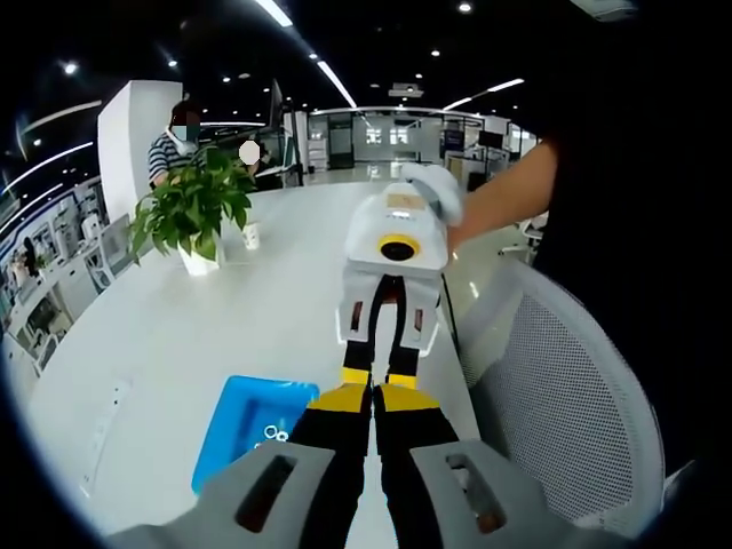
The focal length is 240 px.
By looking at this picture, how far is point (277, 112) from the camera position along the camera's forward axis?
1382mm

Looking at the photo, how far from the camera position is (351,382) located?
0.166m

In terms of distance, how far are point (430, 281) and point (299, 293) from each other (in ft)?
1.171

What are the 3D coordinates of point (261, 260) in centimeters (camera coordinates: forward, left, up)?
(62.9, 30.3, 4.2)

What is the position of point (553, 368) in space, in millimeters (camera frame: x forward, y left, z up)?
(200, -209, -107)

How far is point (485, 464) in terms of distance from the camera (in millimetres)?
43

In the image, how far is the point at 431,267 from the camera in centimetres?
17.7

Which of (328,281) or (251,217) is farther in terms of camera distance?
(251,217)

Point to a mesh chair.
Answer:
(573,389)

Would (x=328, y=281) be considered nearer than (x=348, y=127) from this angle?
Yes

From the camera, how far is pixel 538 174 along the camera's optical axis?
234 mm

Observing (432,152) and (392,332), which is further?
(432,152)

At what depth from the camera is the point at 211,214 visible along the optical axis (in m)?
0.486

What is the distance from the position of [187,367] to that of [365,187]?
137.0 centimetres

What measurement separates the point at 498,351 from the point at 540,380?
9.4 centimetres

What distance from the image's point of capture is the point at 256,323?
41.0cm

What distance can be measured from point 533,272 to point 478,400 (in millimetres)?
203

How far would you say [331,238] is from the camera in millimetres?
738
